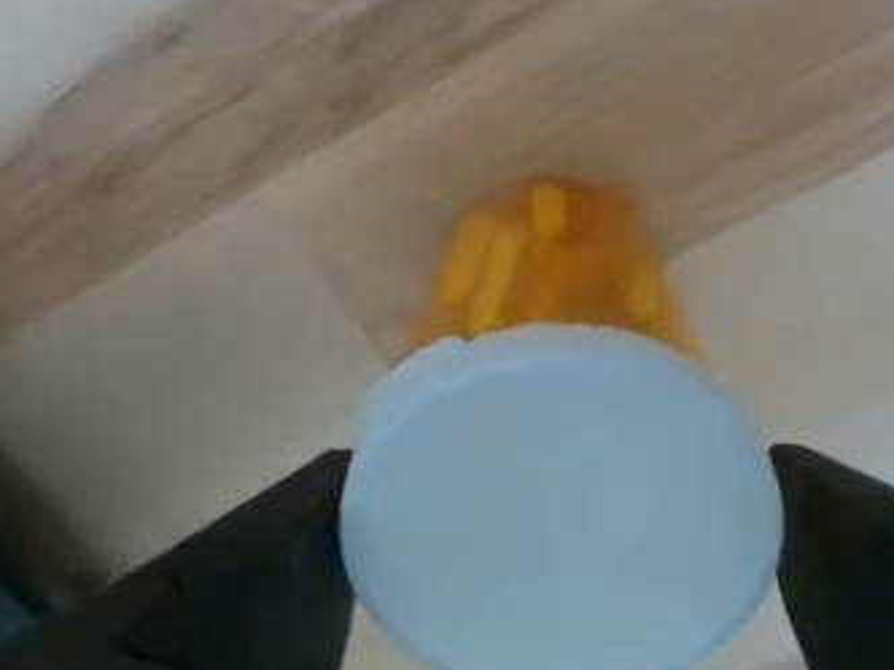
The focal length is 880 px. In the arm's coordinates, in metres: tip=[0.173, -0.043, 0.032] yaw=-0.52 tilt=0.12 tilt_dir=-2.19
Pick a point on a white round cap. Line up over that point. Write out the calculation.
White round cap: at (561, 499)
Where the gripper would land: (563, 488)
Gap right in the image ≈ -0.002 m
Gap up in the image ≈ 0.014 m
Image right, in the arm's axes = (cos(yaw), sin(yaw)) = (cos(-0.52), sin(-0.52)) = (0.868, -0.497)
Image up, in the arm's axes = (-sin(yaw), cos(yaw)) = (0.497, 0.868)
Move = gap right · image right + gap up · image up = -0.002 · (0.868, -0.497) + 0.014 · (0.497, 0.868) = (0.005, 0.013) m
Target = tip + move = (0.173, -0.043) + (0.005, 0.013) = (0.178, -0.030) m
Distance to move = √(0.005² + 0.013²) = 0.014 m
Lined up before moving (within 0.02 m)? 0.014 < 0.02, so yes
